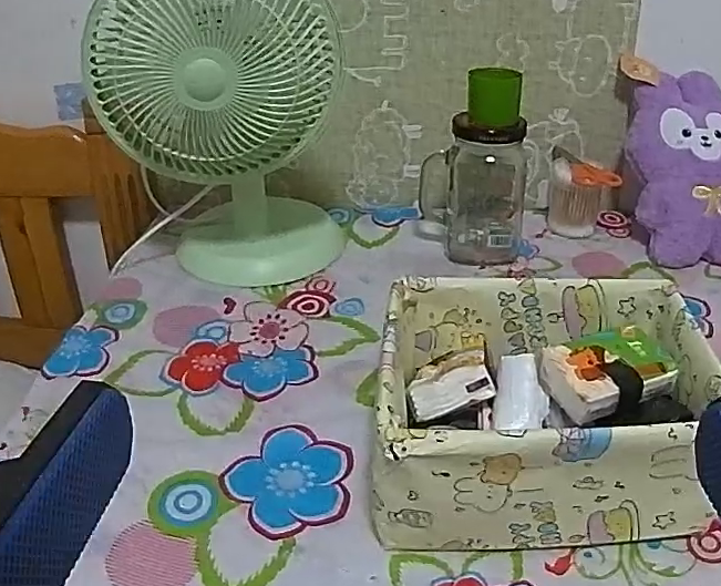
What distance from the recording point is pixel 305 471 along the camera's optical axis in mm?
435

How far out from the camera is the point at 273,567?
36.8 cm

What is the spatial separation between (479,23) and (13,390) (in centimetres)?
62.0

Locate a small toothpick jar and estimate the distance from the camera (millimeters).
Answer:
(575,199), 692 millimeters

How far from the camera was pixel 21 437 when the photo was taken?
1.460 feet

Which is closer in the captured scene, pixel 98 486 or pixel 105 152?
pixel 98 486

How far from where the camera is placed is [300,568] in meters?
0.367

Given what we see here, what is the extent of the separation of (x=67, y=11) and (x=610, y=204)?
68.7cm

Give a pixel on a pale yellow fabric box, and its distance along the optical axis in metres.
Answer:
(542, 482), 0.334 metres

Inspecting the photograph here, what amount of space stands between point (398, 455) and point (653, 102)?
0.531 metres

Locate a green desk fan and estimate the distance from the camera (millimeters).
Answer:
(226, 105), 510 millimeters

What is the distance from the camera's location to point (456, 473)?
1.075ft

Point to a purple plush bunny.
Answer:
(693, 170)

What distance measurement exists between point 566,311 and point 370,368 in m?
0.161

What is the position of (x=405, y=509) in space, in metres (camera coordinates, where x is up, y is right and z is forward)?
(-0.114, 0.022, 0.346)

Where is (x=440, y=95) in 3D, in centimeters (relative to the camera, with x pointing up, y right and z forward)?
(21.7, 8.8, 72.8)

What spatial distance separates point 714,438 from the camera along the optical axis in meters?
0.100

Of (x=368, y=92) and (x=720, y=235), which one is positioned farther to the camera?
(x=368, y=92)

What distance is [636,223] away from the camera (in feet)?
2.426

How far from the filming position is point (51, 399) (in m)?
0.489

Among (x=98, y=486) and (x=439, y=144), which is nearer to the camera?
(x=98, y=486)
